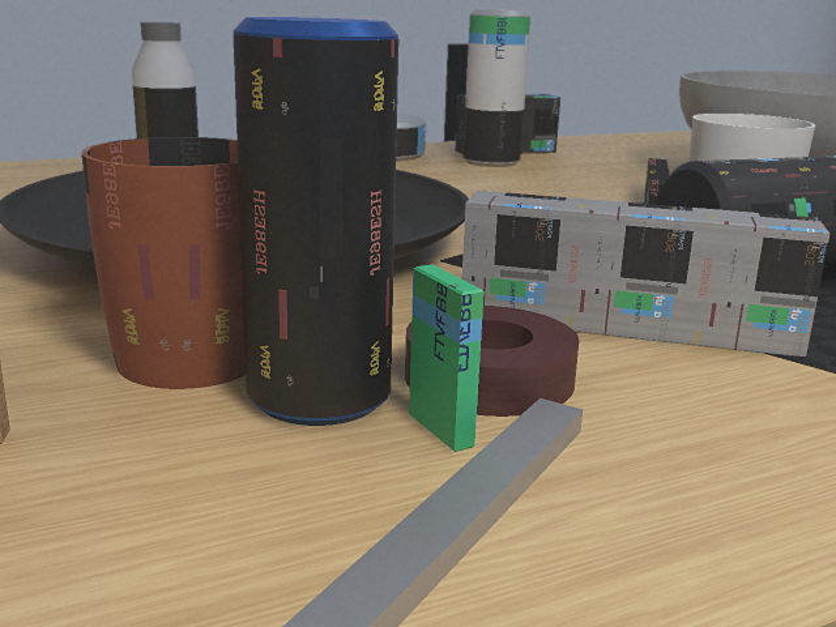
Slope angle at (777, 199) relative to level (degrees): 56
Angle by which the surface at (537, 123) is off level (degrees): 90
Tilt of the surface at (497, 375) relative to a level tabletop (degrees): 89
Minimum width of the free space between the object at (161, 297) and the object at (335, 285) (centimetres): 0.4
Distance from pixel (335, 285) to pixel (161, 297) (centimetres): 7.1
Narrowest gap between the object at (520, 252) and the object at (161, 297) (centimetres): 9.1
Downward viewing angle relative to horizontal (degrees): 20
